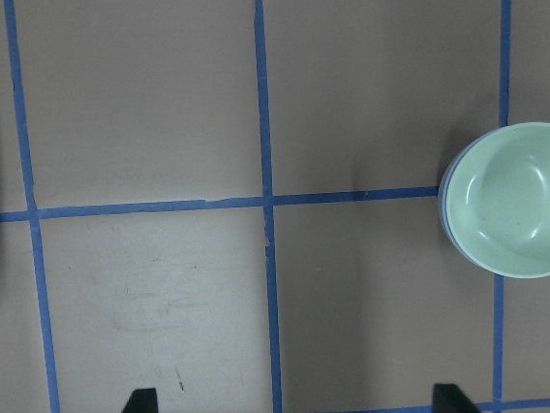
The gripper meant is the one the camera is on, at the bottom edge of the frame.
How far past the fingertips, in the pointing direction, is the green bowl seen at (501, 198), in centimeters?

Looks like 30.1 centimeters.

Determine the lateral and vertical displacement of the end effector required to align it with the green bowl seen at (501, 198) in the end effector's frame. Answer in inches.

Move 9.0 inches to the right and 2.4 inches up.

